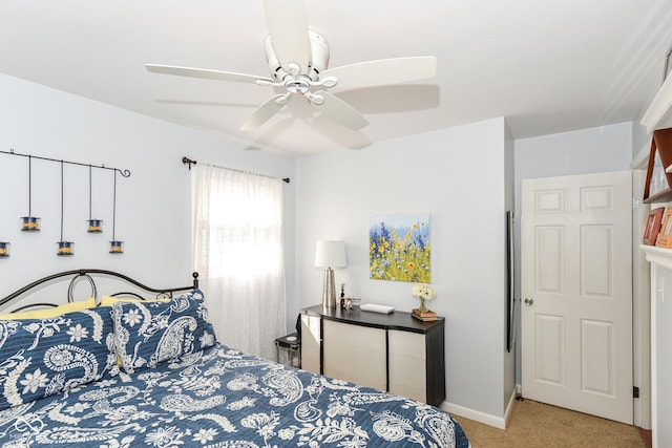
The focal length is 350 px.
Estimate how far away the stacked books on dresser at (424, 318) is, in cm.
317.2
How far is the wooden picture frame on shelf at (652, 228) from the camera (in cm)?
175.5
